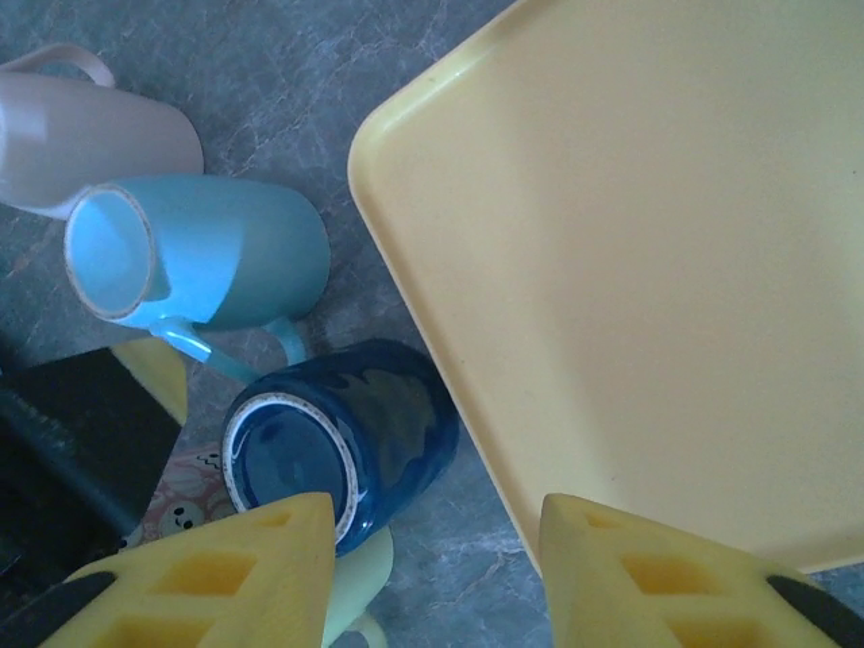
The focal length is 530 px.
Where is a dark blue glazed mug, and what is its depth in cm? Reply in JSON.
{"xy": [355, 424], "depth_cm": 20.9}
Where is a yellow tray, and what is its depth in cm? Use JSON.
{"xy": [610, 201], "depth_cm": 23.7}
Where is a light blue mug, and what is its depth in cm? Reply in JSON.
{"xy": [176, 257], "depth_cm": 21.7}
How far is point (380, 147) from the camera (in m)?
0.273
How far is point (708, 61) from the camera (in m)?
0.216
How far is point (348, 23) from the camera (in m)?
0.280
